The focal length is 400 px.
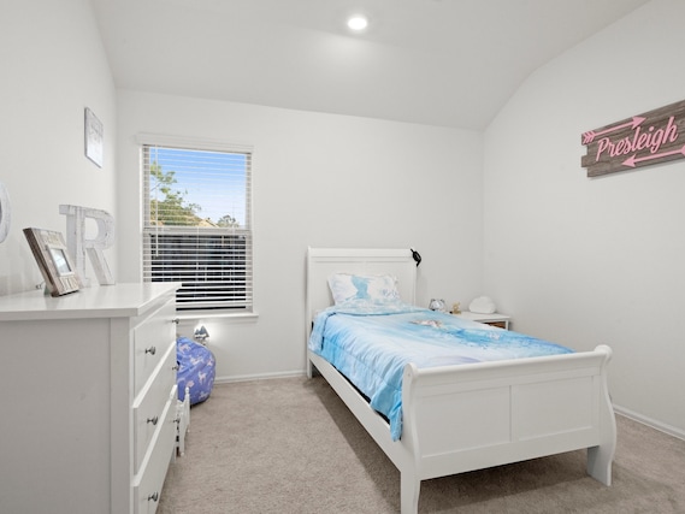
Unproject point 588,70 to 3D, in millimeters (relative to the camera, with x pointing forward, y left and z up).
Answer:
(3027, -1853, 1408)

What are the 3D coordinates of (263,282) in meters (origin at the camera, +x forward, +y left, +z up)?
(3.53, 0.69, -0.22)

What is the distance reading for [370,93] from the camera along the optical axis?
11.7 ft

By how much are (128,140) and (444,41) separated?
2.59 meters

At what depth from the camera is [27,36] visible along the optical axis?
1646mm

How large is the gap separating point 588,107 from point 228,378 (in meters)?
3.58

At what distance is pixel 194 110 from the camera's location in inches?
132

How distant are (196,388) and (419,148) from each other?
2.93m

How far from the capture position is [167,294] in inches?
66.9

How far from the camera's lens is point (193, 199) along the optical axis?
3.42 m

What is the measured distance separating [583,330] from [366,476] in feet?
6.93

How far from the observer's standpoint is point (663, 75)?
8.24 ft

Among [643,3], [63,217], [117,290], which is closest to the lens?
[117,290]

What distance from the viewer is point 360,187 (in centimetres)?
382

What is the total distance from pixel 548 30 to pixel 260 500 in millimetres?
3590

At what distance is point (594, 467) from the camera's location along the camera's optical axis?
1.93 m

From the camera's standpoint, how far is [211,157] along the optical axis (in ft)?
11.4

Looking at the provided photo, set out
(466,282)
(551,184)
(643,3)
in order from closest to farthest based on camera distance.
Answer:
1. (643,3)
2. (551,184)
3. (466,282)

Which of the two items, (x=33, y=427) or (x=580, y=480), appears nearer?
(x=33, y=427)

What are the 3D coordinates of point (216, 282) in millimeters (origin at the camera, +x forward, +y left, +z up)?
(3491, 1091, -218)

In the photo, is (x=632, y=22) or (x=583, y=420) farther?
(x=632, y=22)

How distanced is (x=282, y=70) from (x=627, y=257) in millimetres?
2886

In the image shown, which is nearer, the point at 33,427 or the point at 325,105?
the point at 33,427
